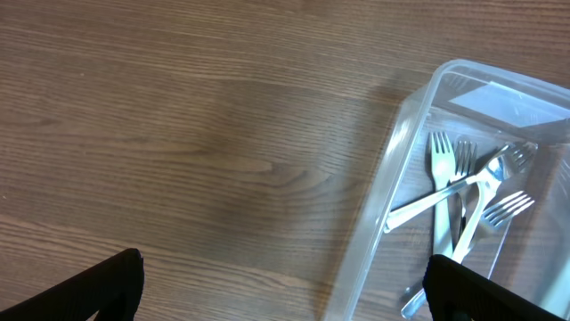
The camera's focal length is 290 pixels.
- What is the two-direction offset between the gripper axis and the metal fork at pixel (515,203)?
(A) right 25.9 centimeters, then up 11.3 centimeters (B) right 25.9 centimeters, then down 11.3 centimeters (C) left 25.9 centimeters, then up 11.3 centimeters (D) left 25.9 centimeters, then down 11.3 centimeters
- (B) right 25.9 centimeters, then down 11.3 centimeters
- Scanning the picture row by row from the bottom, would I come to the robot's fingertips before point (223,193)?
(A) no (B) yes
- (B) yes
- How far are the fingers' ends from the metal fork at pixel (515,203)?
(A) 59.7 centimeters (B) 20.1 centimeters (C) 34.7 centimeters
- (C) 34.7 centimeters
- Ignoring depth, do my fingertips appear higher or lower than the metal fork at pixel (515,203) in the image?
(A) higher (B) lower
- (B) lower
